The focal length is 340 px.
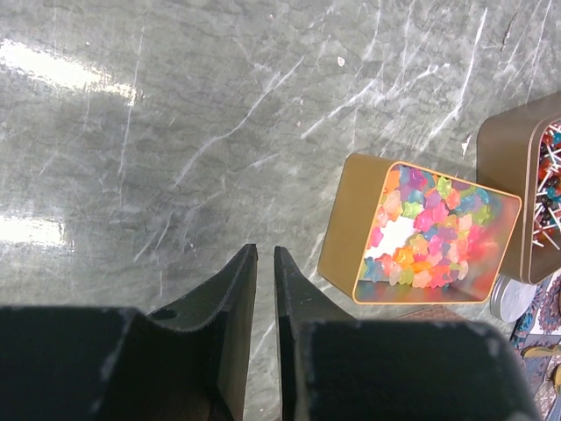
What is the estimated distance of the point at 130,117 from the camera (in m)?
0.21

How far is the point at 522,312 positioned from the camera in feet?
1.58

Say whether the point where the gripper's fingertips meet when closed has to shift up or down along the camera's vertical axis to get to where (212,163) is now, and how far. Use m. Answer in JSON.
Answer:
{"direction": "up", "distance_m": 0.052}

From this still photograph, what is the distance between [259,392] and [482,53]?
38.7cm

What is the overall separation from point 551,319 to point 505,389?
2.274ft

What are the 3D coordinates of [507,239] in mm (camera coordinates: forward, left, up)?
(344, -231, -27)

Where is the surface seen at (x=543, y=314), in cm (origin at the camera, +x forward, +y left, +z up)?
(53.6, -41.8, -16.1)

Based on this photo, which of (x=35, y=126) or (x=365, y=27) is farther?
(x=365, y=27)

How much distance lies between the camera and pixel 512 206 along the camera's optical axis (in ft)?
1.12

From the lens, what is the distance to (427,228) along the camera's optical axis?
1.116ft

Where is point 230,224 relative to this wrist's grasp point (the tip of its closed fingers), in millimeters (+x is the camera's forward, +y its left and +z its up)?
(108, 30, 9)

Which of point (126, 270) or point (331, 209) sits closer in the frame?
point (126, 270)

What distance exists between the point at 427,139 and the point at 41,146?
0.31 meters

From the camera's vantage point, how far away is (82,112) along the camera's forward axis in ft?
0.65

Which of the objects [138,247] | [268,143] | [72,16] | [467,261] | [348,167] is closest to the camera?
[72,16]

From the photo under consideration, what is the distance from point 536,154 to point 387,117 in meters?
0.15

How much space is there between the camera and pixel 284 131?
10.13 inches

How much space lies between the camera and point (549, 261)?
1.375 ft

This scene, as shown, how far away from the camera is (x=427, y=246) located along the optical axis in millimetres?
344

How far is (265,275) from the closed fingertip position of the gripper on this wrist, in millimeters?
137

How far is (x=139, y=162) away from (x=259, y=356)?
193mm

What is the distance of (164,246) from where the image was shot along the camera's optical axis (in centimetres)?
23.8

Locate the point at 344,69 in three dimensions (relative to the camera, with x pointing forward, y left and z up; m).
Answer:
(0.267, -0.051, 0.112)

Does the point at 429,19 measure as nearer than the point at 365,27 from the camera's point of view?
No

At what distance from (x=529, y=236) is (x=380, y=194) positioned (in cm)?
20.8

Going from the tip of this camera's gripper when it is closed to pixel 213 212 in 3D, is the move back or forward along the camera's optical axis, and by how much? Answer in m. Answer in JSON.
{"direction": "forward", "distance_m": 0.099}

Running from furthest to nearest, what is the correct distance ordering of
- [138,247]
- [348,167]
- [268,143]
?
[348,167] → [268,143] → [138,247]
